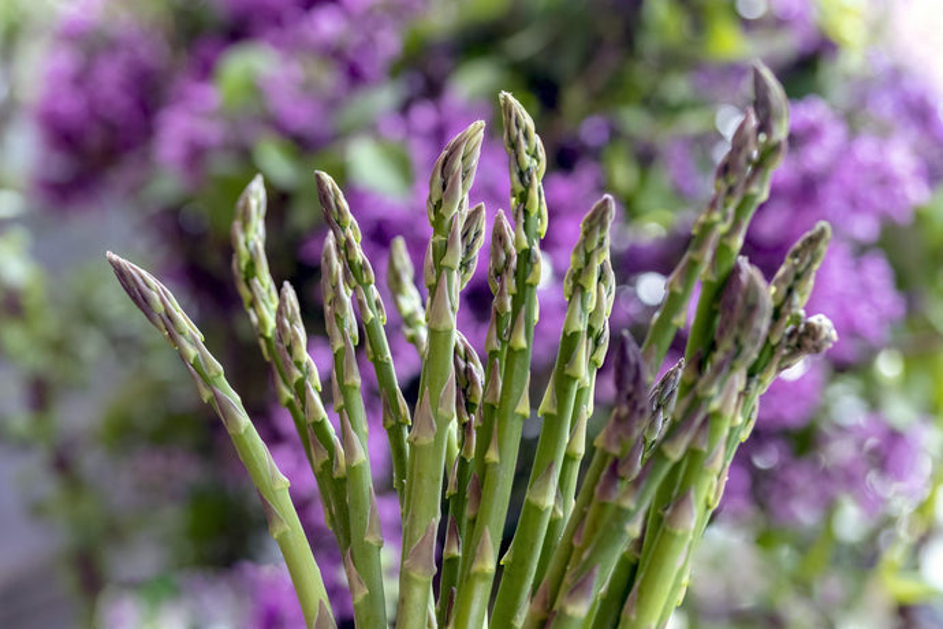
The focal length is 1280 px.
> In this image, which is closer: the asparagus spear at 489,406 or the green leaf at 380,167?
the asparagus spear
